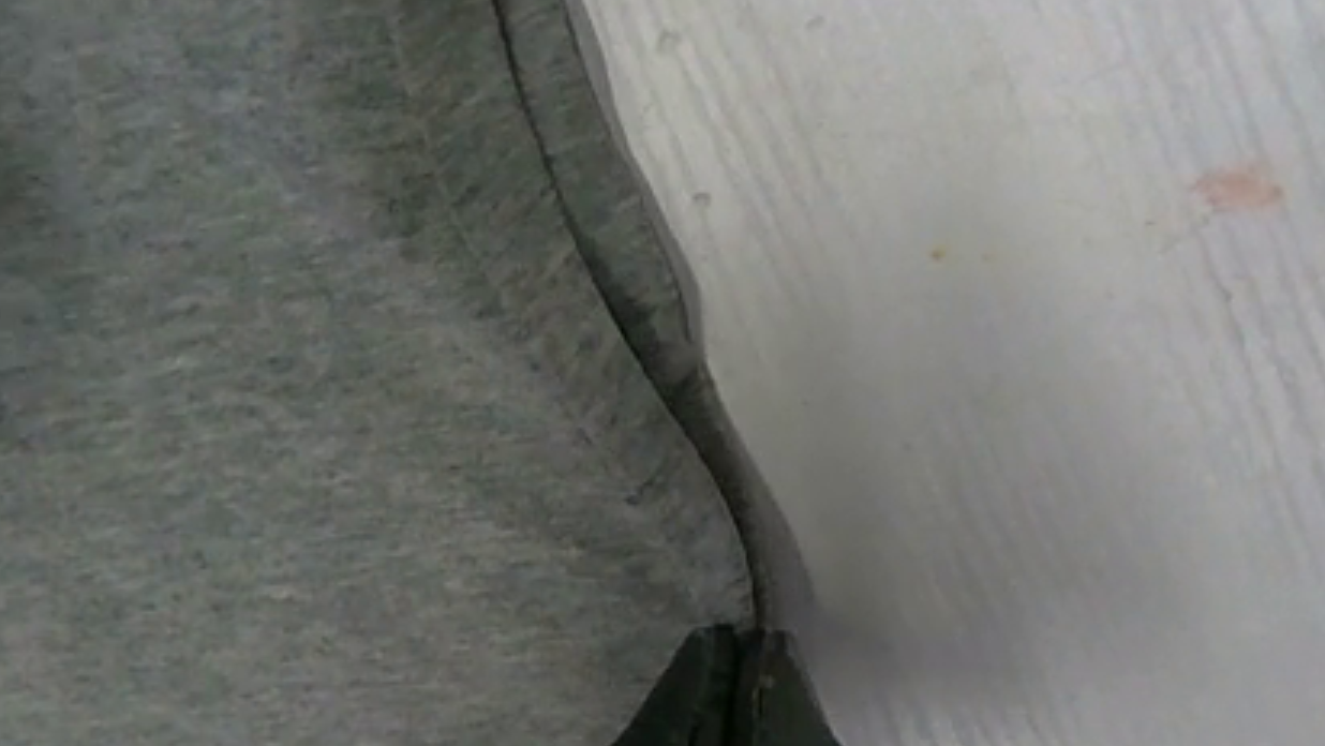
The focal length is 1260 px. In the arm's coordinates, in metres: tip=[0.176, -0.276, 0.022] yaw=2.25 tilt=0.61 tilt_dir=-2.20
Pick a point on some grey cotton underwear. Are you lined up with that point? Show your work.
Grey cotton underwear: at (265, 519)
Where the gripper would land if lowered vertically: (769, 609)
Error right in the image ≈ -0.066 m
Error up in the image ≈ 0.009 m
Image right, in the arm's axes = (cos(yaw), sin(yaw)) = (cos(2.25), sin(2.25)) = (-0.628, 0.778)
Image up, in the arm's axes = (-sin(yaw), cos(yaw)) = (-0.778, -0.628)
Move = error right × image right + error up × image up = -0.066 × (-0.628, 0.778) + 0.009 × (-0.778, -0.628) = (0.034, -0.057) m
Goal = tip + move = (0.176, -0.276) + (0.034, -0.057) = (0.210, -0.333) m
Distance to move = √(0.034² + (-0.057)²) = 0.066 m
Lined up (within 0.02 m)? 0.066 ≥ 0.02, so no
